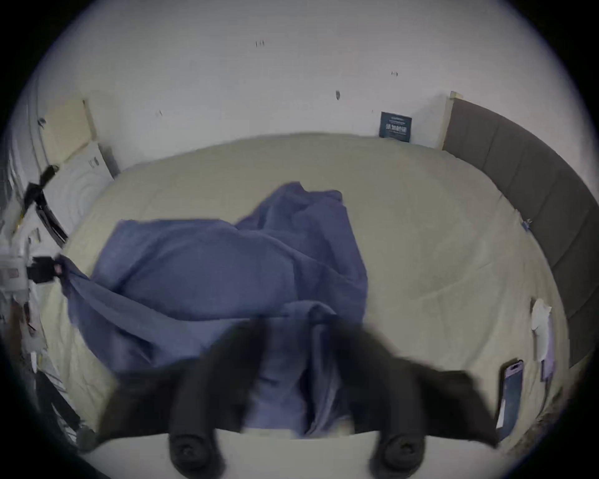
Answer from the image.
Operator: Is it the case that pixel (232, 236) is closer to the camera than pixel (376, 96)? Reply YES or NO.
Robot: YES
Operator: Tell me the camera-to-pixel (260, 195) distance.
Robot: 368 mm
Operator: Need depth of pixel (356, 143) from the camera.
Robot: 594 mm
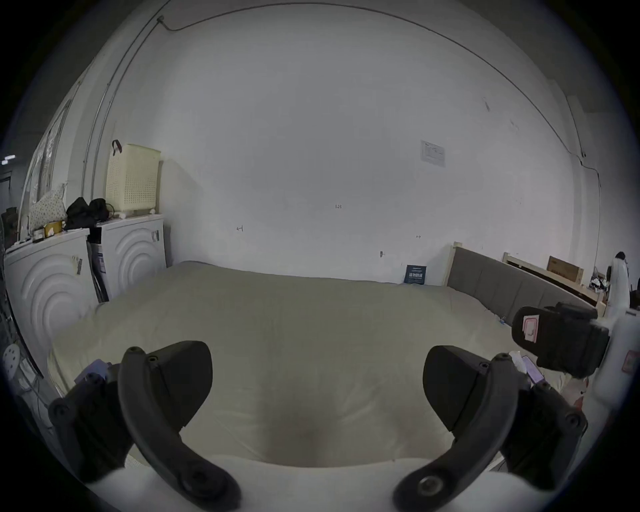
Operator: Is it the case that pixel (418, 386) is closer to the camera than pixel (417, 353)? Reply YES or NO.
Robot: YES
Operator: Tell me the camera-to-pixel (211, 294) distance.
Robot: 790 mm
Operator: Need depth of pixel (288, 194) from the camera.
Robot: 1153 mm
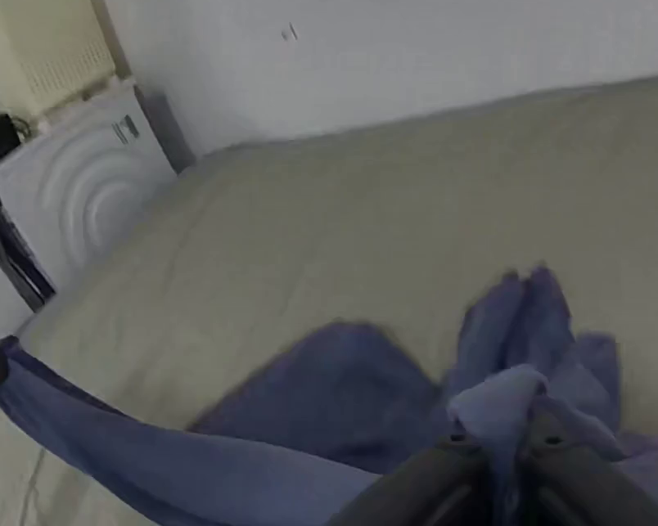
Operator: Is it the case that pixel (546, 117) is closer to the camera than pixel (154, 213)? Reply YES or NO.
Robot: YES
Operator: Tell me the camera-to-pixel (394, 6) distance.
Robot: 935 mm
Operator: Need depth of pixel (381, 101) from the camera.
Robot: 1109 mm
